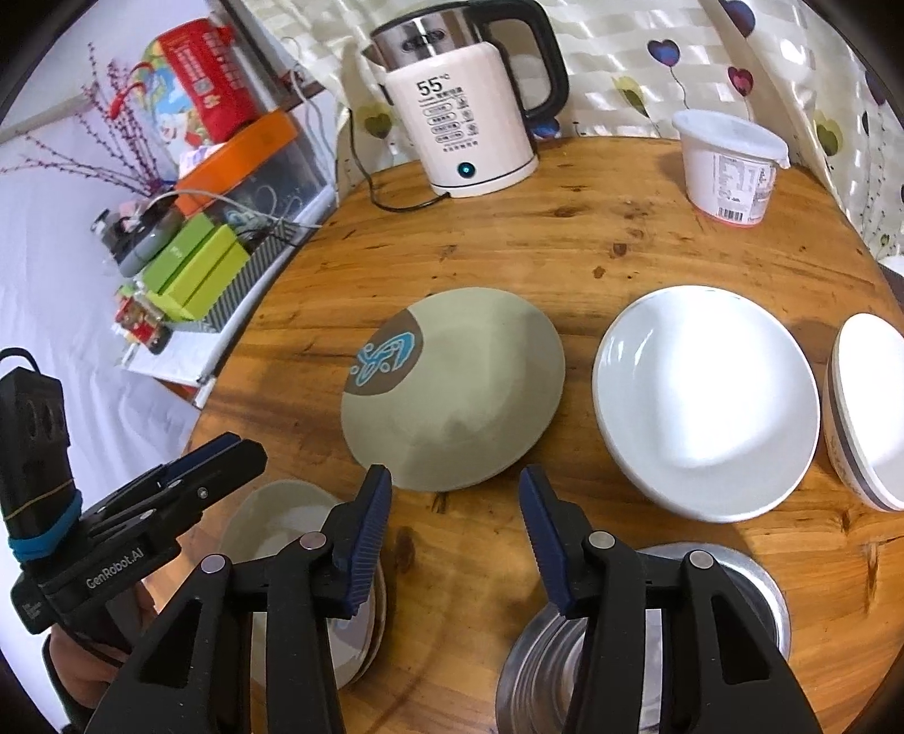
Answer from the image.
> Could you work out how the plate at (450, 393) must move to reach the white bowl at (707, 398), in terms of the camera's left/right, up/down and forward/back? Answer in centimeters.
right: 12.6, then down: 0.1, then back: 8.7
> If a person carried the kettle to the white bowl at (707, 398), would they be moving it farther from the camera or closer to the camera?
closer
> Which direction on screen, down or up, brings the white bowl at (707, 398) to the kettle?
up
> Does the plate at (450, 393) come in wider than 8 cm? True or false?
true
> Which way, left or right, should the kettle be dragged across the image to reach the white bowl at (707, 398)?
right
